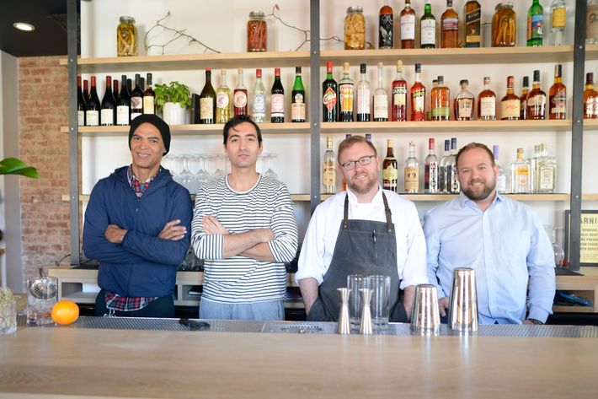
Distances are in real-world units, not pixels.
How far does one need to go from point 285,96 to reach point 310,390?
2046mm

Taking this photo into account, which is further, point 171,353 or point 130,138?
point 130,138

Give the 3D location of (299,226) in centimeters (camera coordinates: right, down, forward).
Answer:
(0, 15, 272)

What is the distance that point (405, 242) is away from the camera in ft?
6.16

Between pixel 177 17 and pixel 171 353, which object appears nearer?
pixel 171 353

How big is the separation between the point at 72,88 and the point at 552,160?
2581 millimetres

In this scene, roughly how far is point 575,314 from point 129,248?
6.66 ft

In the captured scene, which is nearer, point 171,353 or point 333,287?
point 171,353

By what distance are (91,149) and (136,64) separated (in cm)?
61

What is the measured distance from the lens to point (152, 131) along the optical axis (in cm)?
198

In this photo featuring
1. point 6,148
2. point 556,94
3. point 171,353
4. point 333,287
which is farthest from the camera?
point 6,148

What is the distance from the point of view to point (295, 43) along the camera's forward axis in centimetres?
271

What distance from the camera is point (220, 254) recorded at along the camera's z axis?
177cm

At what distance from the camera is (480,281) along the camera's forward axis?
6.24ft

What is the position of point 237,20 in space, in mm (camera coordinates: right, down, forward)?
(-351, -1028, 2732)

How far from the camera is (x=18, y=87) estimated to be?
15.7 feet

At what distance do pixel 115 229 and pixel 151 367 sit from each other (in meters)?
1.08

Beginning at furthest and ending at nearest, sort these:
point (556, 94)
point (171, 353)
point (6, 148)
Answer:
point (6, 148)
point (556, 94)
point (171, 353)

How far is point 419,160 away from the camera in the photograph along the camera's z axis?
264 centimetres

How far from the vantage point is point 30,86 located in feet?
15.7

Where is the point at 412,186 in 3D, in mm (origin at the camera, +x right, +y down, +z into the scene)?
(594, -66, 2488)

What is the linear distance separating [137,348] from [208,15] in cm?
219

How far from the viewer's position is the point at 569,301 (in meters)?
2.24
